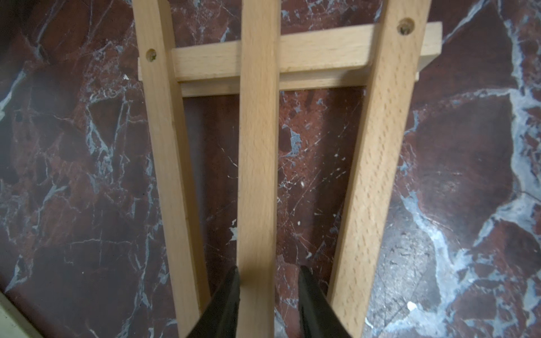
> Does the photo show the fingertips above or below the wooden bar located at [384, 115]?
In the photo, the fingertips are below the wooden bar located at [384, 115].
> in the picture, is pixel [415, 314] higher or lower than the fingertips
In the picture, pixel [415, 314] appears lower than the fingertips.
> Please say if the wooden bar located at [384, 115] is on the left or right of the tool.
Confirmed: right.
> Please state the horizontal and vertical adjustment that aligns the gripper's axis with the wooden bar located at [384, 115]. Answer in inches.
Shift 2.2 inches right and 2.7 inches up.
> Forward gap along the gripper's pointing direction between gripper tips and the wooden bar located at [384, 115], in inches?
About 1.3 inches along the axis.
